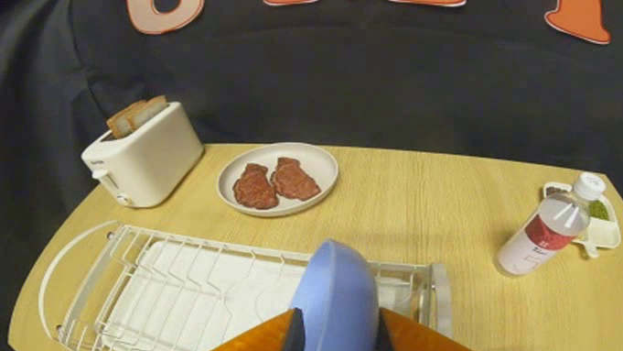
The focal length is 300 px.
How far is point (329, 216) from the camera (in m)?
0.42
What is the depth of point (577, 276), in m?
0.31
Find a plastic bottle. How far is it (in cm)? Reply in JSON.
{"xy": [560, 219], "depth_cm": 23.1}
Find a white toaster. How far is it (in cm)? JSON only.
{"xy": [141, 162], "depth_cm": 38.7}
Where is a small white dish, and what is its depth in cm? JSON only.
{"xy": [319, 164], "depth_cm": 48.2}
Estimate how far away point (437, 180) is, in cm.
46.2
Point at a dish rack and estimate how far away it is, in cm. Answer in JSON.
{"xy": [177, 290], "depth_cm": 33.6}
